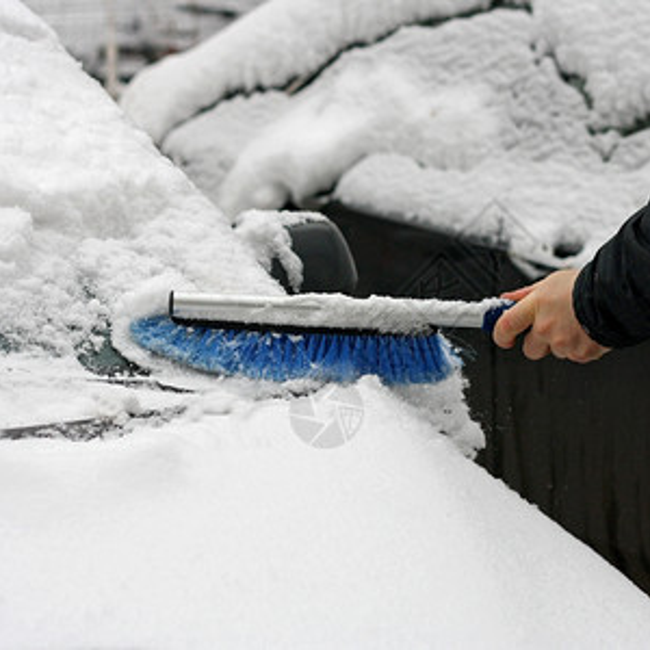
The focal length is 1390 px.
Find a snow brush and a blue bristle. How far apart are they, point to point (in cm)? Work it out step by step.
Snow brush: pixel (345, 332), depth ≈ 129.5 cm
Blue bristle: pixel (300, 352), depth ≈ 127.5 cm
Difference across the image ≈ 4.5 cm
Depth difference = 129.5 - 127.5 = 2.0 cm
Straight-line distance = √(difference across the image² + depth difference²) = √(4.5² + 2.0²) = 4.9 cm
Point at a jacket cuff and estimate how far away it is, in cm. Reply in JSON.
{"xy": [594, 313], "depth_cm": 119.9}
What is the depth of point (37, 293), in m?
1.236
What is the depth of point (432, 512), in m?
1.081
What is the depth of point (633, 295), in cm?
116.2
